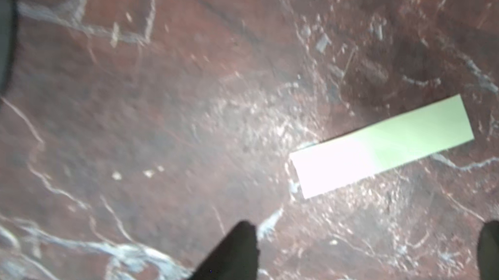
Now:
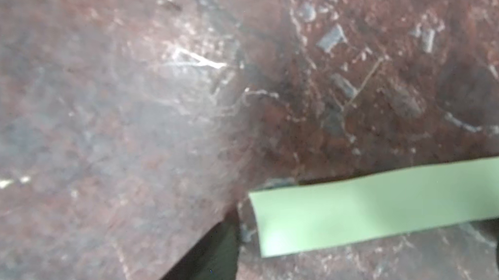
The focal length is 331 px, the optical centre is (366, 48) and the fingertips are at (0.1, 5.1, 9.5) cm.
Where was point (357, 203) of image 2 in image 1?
[358, 150]
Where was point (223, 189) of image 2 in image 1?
[275, 154]
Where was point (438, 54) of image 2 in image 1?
[387, 39]
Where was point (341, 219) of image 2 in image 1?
[351, 163]
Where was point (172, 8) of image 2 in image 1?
[233, 45]
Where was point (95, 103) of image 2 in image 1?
[197, 111]
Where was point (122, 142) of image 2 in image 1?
[213, 133]
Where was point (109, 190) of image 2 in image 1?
[208, 168]
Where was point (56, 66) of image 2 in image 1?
[175, 92]
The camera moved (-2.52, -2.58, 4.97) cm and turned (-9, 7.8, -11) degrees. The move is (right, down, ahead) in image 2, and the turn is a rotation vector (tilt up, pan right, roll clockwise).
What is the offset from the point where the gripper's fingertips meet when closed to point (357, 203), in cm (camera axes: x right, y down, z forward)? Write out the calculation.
In image 1: (358, 150)
Lens distortion: small
Without the rotation = (358, 150) rotated by (9, -7.8, 11) degrees = (300, 89)
Parallax in y = 89 - 203 = -114 px
Pixels from centre = 89 - 48 = 41 px
Depth = (focal length * move down - pixels from centre * move ahead) / parallax = (331 * (-2.58) - 41 * 4.97) / (-114) = (-853.98 - 203.77) / (-114) = -1057.75 / (-114) = 9.3 cm
Right of the camera ~ -0.3 cm
Down from the camera ~ 4.1 cm
From the fingertips = (right, down, depth) - fingertips = (-0.3, 4.1, 9.3) - (0.1, 5.1, 9.5) = (-0.4, -1.0, -0.2) cm
Between the fingers? yes
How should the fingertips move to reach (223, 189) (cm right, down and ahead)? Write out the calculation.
In image 1: (275, 154)
Lens distortion: small
Without the rotation = (275, 154) rotated by (9, -7.8, 11) degrees = (214, 79)
Parallax in y = 79 - 189 = -110 px
Pixels from centre = 79 - 48 = 31 px
Depth = (focal length * move down - pixels from centre * move ahead) / parallax = (331 * (-2.58) - 31 * 4.97) / (-110) = (-853.98 - 154.07) / (-110) = -1008.05 / (-110) = 9.2 cm
Right of the camera ~ -4.0 cm
Down from the camera ~ 3.6 cm
From the fingertips = (right, down, depth) - fingertips = (-4.0, 3.6, 9.2) - (0.1, 5.1, 9.5) = (-4.1, -1.5, -0.3) cm
Between the fingers? maybe
